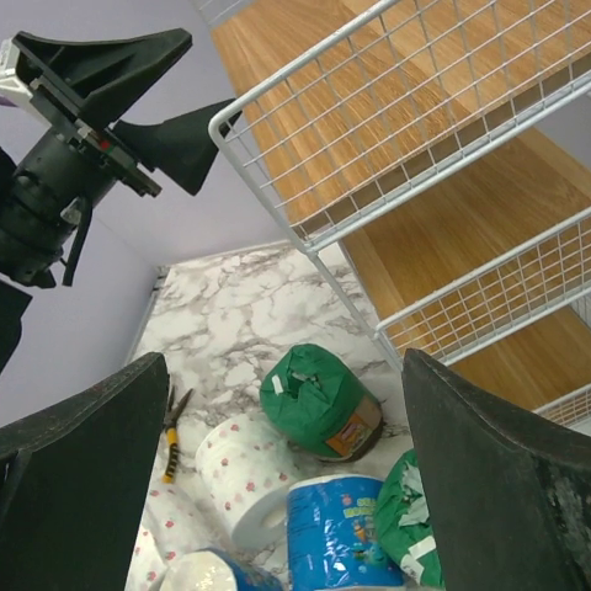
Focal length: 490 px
- Trimming the picture strip by strip from its bottom, does the top tier survive longer than the blue roll at 336,553?
(1) yes (2) no
- 1
- Suppose the image is mirrored top-to-bottom; is the top tier then positioned lower in it than the green-wrapped paper towel roll at 314,399?
(1) yes (2) no
- 1
- If this photo were rotated 180 degrees, which would then sit nearer the top edge, the blue roll at 336,553 or the green-wrapped paper towel roll at 314,399?
(1) the blue roll (2) the green-wrapped paper towel roll
- 1
